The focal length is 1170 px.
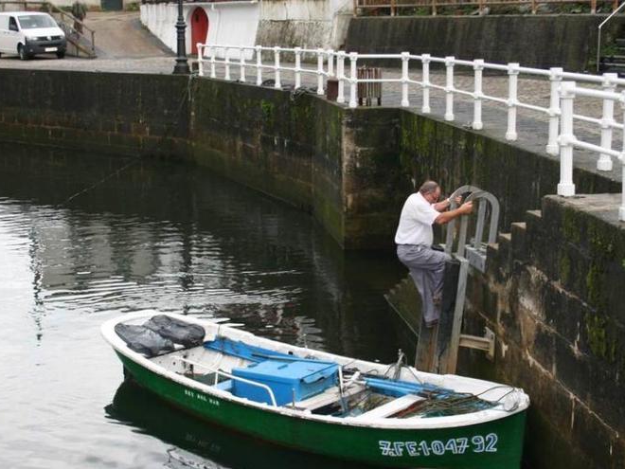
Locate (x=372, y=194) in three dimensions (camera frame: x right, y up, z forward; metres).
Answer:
(1.02, 0.68, 19.89)

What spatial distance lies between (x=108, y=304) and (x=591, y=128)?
7440 millimetres

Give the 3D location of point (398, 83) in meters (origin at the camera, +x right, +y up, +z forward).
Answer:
(1.96, 3.44, 26.70)

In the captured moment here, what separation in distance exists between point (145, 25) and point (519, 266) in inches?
1619

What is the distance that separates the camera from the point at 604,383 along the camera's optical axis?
29.6ft

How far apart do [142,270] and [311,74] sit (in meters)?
12.9

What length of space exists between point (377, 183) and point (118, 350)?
7.91 metres

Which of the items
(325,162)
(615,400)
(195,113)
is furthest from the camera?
(195,113)

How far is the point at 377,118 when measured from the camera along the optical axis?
19.8 m

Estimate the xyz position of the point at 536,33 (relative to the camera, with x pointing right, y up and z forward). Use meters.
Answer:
(5.17, 4.64, 27.00)

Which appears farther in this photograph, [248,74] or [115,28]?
[115,28]

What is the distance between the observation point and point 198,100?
3074 cm

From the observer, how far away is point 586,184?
37.7 ft

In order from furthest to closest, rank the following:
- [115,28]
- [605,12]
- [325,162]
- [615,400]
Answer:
[115,28]
[605,12]
[325,162]
[615,400]

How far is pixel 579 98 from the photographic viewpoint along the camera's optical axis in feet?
68.4

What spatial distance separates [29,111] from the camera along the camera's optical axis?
36897 mm

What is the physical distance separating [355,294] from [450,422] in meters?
7.74

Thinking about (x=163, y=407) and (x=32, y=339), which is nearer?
(x=163, y=407)

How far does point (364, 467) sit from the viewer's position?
1101 cm

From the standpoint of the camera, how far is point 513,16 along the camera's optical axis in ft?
92.2

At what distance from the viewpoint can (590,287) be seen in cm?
926

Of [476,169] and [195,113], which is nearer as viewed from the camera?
[476,169]

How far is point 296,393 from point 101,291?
7.61 meters
